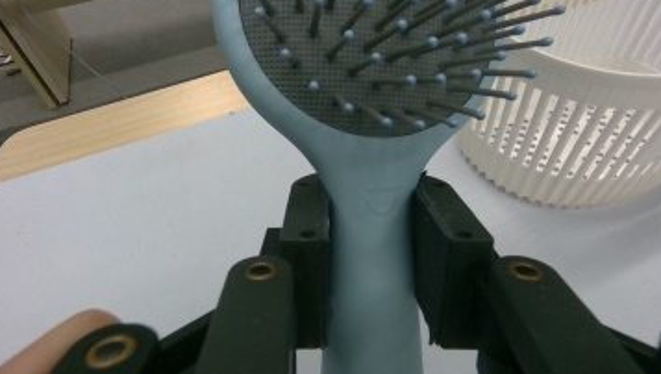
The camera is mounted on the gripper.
In this image, the depth of the surface at x=69, y=304 is roughly 22.2 centimetres.
The hairbrush at x=373, y=236 has a depth from the camera of 9.2 centimetres.
The depth of the surface at x=123, y=271 is 23.4 centimetres.
Compared with the surface at x=28, y=324, the surface at x=274, y=150 is farther from the lens by 7.8 centimetres.
From the basket at x=610, y=115 to the hairbrush at x=373, y=236 it is 15.7 centimetres.
Seen from the camera, the basket at x=610, y=115 lies at a depth of 18.3 centimetres.
The distance between the lens and the surface at x=645, y=310 is 20.0 centimetres.
